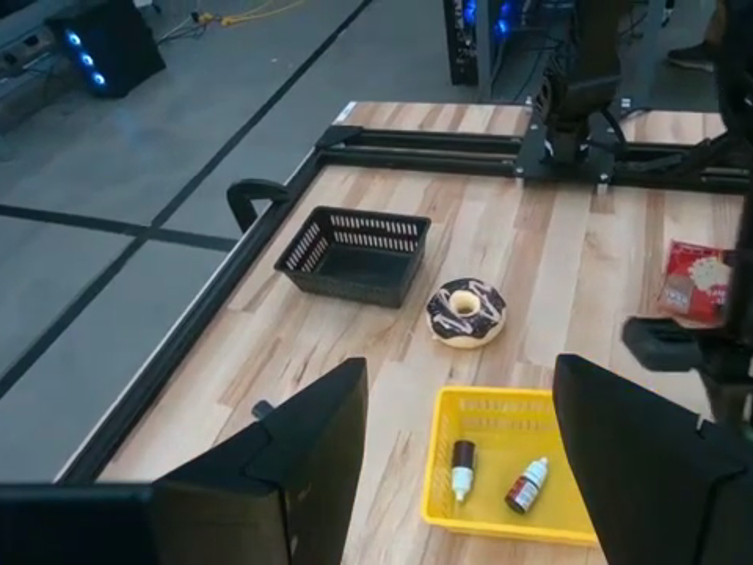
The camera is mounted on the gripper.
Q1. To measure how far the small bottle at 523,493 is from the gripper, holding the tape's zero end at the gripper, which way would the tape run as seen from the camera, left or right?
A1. right

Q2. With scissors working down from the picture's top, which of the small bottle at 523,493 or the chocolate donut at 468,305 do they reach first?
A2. the chocolate donut

